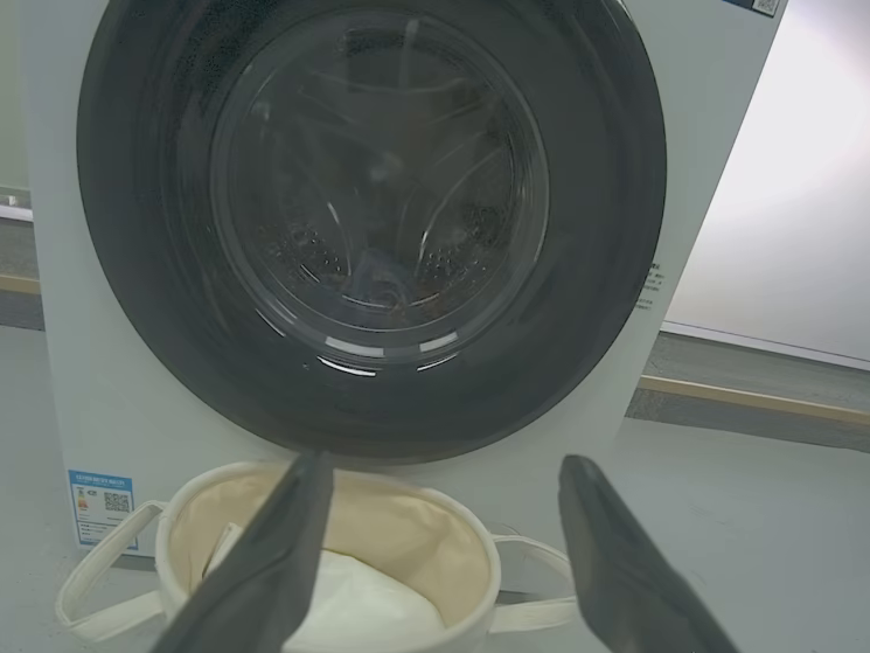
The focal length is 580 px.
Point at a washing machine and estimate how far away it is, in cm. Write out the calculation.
Position in the image: (373, 190)
Opposite edges: (40, 273), (679, 273)
Size in the image = 679 - 40 = 639 px
Real size ≈ 58.6 cm
Distance from the camera = focal length × real size / size in the image = 580 × 58.6 / 639 = 53.2 cm
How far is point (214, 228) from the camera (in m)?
0.515
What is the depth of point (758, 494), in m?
1.188
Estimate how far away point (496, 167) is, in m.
0.515
